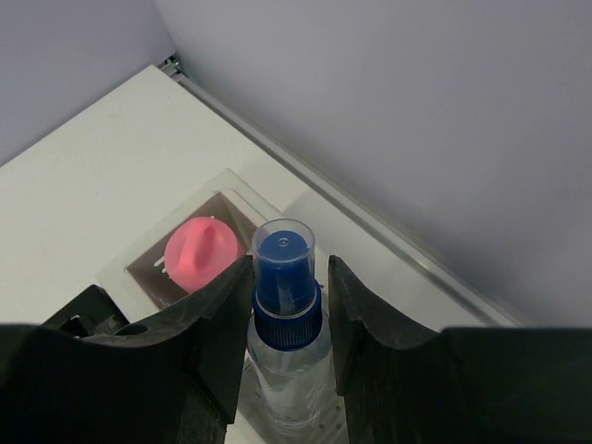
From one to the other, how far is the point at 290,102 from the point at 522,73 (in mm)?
226

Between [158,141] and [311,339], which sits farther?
[158,141]

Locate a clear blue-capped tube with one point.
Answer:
[287, 296]

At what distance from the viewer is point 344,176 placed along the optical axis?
0.40 meters

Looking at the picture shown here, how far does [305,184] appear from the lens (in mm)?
387

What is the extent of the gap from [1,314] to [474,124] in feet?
1.45

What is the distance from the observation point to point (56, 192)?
401 millimetres

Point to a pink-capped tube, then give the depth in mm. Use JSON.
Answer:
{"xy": [202, 252], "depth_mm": 190}

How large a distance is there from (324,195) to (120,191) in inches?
8.82

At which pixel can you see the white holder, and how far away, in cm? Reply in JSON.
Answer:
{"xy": [138, 258], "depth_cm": 22.1}

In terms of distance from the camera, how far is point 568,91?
0.18m

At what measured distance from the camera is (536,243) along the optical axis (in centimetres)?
26.8

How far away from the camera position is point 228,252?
0.20 metres

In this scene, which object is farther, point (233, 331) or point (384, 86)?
point (384, 86)

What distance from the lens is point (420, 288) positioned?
1.091 feet

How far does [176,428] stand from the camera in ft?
0.23

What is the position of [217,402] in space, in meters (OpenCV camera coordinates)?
(-0.022, 0.046, 0.090)

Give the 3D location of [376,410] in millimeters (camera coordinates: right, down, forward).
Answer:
(13, 34, 64)

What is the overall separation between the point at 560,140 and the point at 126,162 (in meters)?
0.41

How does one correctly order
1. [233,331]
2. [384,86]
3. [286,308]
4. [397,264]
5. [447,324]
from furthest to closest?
[397,264], [447,324], [384,86], [286,308], [233,331]
